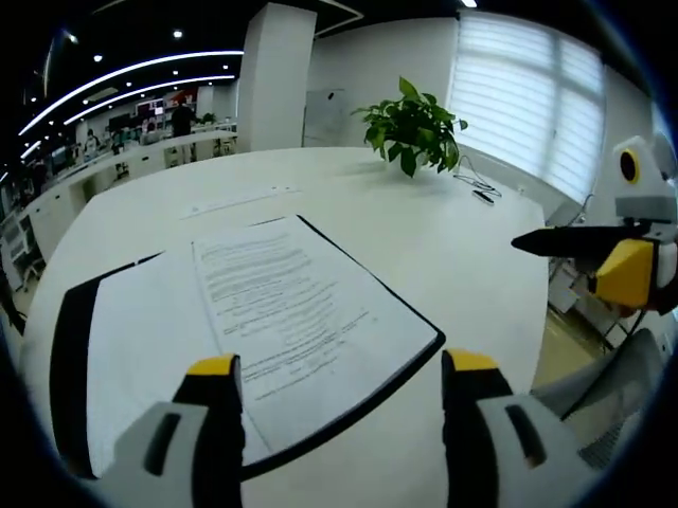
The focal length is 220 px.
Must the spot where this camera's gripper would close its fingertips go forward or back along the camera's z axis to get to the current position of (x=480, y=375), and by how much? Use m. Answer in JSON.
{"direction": "back", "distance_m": 0.043}

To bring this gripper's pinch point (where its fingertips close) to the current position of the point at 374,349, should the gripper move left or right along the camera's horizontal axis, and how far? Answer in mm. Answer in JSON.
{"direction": "right", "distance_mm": 25}

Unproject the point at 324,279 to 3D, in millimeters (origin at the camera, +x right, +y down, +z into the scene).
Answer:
(-19, 30, 253)

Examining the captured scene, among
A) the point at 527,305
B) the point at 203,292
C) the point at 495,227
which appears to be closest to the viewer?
the point at 203,292

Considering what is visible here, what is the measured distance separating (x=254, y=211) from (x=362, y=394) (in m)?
0.37

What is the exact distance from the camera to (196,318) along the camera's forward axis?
0.599 ft

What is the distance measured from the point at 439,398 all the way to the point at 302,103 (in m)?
3.15

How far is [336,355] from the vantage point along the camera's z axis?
17.6 cm

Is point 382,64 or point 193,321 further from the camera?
point 382,64

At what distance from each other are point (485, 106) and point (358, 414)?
8.221 ft

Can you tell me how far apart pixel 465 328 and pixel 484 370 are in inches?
6.73

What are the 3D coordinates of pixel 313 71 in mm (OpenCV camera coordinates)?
(-493, -3162, 2880)

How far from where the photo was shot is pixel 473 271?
0.32 m

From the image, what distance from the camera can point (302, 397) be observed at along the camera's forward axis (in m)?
0.14

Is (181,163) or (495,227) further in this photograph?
(181,163)

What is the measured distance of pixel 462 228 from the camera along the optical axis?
460 mm

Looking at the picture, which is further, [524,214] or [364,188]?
[524,214]

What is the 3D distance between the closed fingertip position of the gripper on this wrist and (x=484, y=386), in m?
0.07

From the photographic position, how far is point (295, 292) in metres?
0.23

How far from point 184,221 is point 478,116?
2452mm

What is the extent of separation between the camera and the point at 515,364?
176mm

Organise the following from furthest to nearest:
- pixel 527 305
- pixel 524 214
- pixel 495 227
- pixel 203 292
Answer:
1. pixel 524 214
2. pixel 495 227
3. pixel 527 305
4. pixel 203 292

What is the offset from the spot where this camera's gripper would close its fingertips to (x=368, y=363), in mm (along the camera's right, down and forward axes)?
(19, 33, 54)

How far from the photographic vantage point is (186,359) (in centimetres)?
14.5

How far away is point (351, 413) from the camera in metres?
0.14

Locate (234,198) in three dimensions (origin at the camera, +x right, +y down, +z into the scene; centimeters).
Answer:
(-23.8, -12.4, 44.7)

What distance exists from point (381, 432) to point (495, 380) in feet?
0.36
